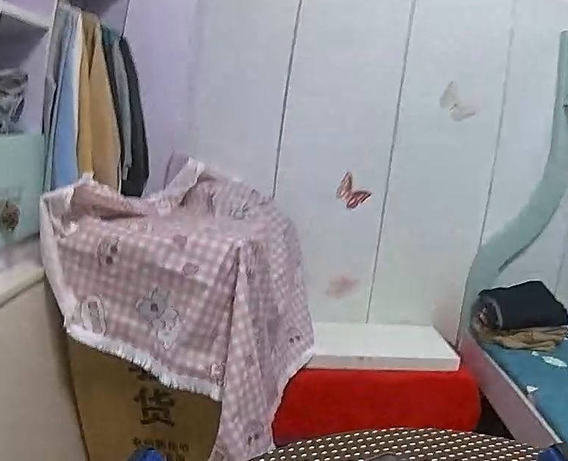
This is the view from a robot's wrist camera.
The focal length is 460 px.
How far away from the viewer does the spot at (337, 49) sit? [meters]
1.564 m, roughly.

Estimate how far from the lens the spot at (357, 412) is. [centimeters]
Its depth is about 138.0 cm.

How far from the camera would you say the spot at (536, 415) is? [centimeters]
105.2 cm or so.

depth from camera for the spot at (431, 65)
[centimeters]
Maybe 156.3 cm.

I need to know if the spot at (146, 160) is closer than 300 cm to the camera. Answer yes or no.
Yes

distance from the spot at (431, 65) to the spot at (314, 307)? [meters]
Close to 1.011 m.

